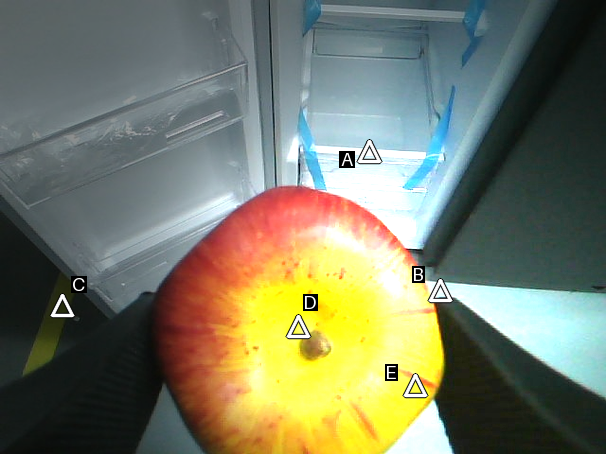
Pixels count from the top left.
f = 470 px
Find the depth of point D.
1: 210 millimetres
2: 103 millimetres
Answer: 2
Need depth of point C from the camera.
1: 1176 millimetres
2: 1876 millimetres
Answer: 1
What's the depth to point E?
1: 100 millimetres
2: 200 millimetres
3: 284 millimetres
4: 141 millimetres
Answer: 1
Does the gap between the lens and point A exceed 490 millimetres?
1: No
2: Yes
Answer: 2
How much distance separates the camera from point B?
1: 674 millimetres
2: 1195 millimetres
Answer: 2
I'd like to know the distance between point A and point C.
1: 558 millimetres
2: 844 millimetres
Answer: 2
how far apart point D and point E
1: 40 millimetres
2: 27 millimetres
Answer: 2
